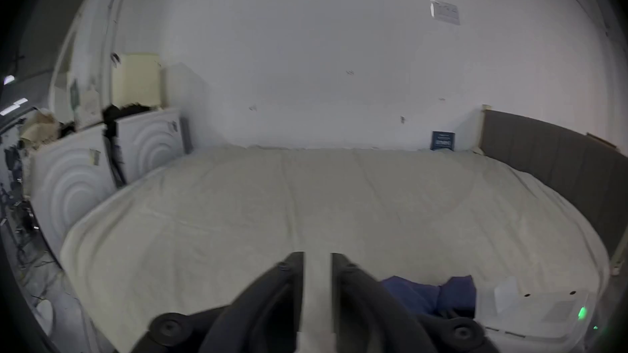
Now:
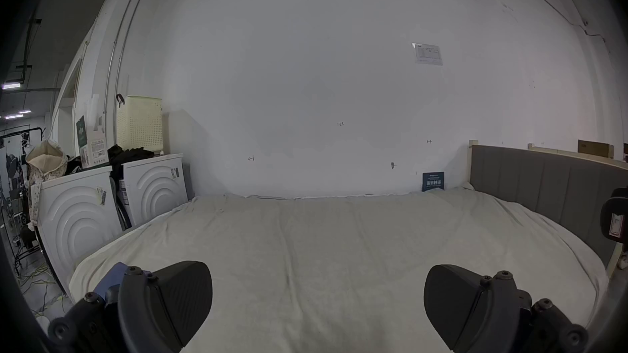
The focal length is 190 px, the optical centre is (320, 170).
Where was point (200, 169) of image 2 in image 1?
[199, 122]
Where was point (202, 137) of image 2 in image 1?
[201, 88]
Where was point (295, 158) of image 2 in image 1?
[300, 107]
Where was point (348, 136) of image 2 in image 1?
[356, 86]
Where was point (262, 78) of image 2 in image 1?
[266, 24]
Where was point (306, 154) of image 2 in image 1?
[311, 102]
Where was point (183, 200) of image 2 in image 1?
[180, 153]
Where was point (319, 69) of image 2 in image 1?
[328, 16]
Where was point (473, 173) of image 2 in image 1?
[484, 138]
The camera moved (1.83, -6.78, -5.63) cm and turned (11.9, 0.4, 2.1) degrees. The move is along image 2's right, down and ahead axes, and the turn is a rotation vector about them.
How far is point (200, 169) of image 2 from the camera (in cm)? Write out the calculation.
Match in image 1: (199, 122)
Lens distortion: too large to triangulate
Depth ≈ 138.1 cm
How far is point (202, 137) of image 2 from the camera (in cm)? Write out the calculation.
Match in image 1: (201, 88)
Lens distortion: too large to triangulate
Depth ≈ 133.3 cm
